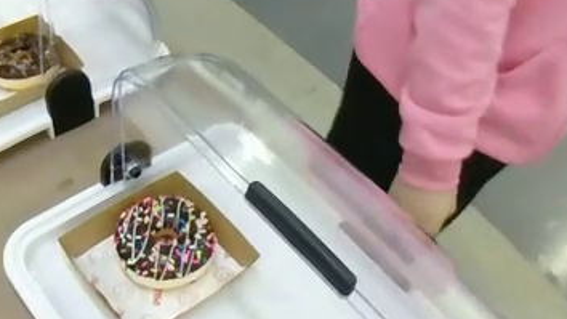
Tell me the width of the sprinkled donut seen at (x=165, y=242) in the real world.

9.0 cm

What's the range from the camera to the sprinkled donut seen at (x=165, y=242)?

52.5 cm

